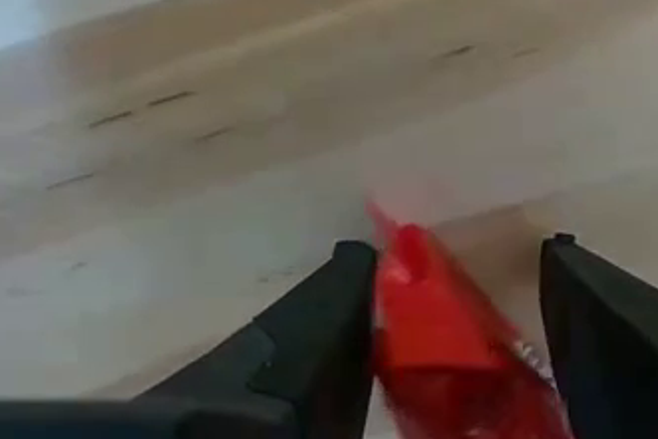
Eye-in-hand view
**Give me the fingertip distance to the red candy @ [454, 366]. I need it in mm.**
Close to 18 mm.

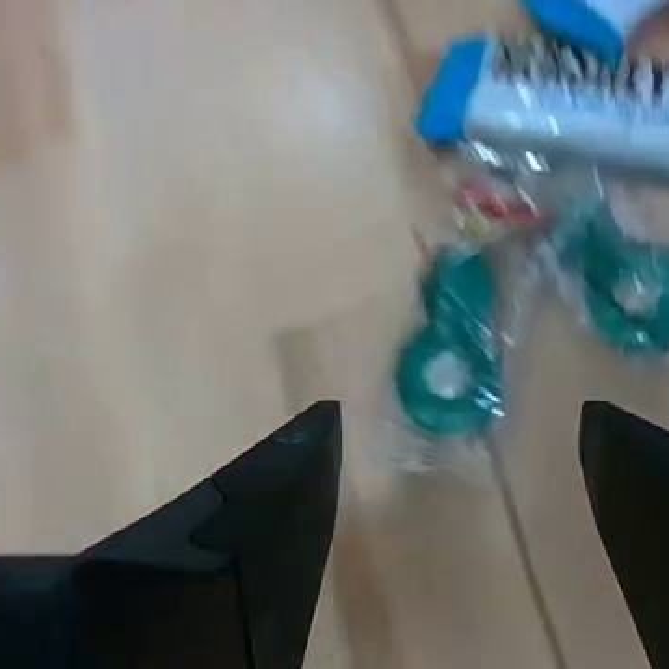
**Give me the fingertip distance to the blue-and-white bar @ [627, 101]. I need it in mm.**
Close to 89 mm.

